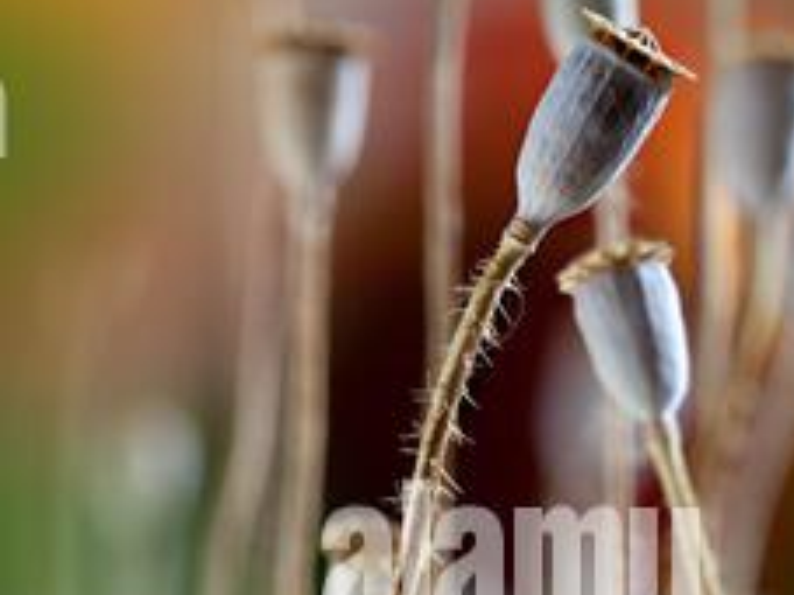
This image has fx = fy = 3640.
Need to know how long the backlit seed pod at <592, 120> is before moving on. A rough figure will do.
16 mm
